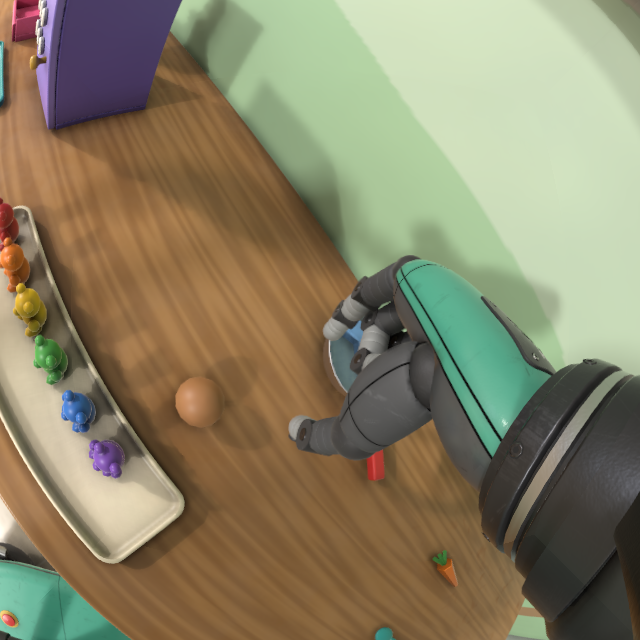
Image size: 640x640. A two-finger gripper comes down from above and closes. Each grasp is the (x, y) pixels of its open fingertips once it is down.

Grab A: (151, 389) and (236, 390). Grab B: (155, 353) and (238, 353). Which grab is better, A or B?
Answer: A

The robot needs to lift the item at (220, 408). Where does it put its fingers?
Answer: [[180, 369], [211, 438]]

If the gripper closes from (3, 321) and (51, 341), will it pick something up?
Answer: No

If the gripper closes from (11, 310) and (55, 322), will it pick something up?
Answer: Yes

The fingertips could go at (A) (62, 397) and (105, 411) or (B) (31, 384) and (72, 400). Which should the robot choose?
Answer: A

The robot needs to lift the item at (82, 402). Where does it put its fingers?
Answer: [[71, 438], [91, 382]]

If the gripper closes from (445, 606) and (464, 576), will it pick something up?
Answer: No

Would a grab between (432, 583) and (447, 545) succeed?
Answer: Yes

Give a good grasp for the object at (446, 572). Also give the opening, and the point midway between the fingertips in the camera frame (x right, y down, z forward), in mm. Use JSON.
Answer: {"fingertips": [[431, 586], [454, 557]], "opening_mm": 61, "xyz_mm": [168, 343, 313]}

